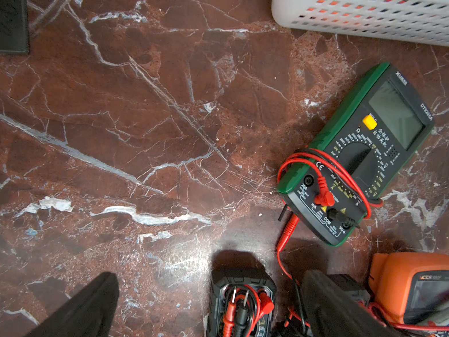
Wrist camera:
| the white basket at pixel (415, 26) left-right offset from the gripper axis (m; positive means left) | -0.186 |
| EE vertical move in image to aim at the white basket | up |
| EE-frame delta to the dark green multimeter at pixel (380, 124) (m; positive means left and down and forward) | [-0.167, -0.042, +0.126] |
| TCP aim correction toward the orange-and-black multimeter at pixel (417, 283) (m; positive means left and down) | [-0.204, +0.090] |
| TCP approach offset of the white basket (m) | 0.148 |
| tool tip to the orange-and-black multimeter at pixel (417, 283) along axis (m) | 0.061 |
